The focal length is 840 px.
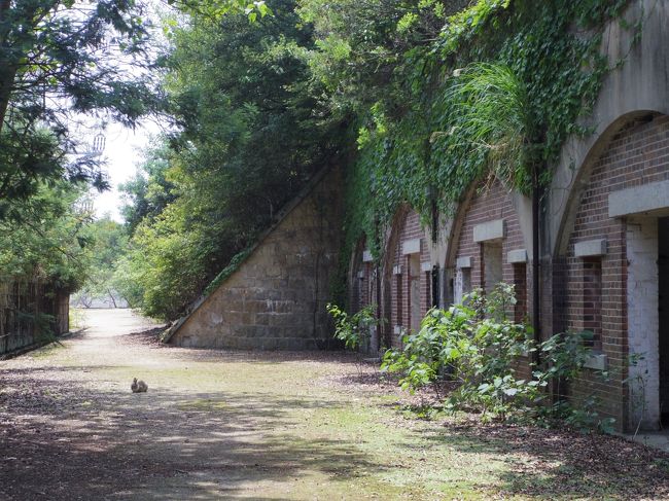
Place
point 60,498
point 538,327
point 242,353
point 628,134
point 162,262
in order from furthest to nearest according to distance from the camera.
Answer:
1. point 162,262
2. point 242,353
3. point 538,327
4. point 628,134
5. point 60,498

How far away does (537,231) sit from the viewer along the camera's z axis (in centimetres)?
1060

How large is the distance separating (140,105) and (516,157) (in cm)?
475

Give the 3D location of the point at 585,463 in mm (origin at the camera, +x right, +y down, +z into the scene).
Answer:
(2192, 1863, 7383)

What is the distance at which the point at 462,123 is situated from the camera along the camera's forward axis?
12336 mm

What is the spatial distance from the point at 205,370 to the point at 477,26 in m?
8.97

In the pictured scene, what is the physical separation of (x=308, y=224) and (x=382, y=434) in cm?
1564

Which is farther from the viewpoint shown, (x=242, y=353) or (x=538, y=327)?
(x=242, y=353)

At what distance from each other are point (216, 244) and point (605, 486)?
66.5ft

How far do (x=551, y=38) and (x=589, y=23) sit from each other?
0.81m

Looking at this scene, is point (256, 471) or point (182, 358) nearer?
point (256, 471)

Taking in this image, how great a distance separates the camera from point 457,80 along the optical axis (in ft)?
42.5

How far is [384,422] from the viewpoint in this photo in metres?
10.2

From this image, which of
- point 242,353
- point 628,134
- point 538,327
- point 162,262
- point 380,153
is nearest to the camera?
point 628,134

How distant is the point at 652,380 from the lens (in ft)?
29.2

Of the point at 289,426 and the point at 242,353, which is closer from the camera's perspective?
the point at 289,426

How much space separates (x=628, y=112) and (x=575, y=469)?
367 cm

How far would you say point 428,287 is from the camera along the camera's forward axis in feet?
53.0

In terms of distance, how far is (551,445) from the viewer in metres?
8.30

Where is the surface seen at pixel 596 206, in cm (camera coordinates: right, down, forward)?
(296, -50, 953)

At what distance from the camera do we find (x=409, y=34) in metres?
14.4

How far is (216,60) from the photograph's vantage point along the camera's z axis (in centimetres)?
2345

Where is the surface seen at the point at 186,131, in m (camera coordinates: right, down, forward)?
(-2.11, -1.71, 12.06)
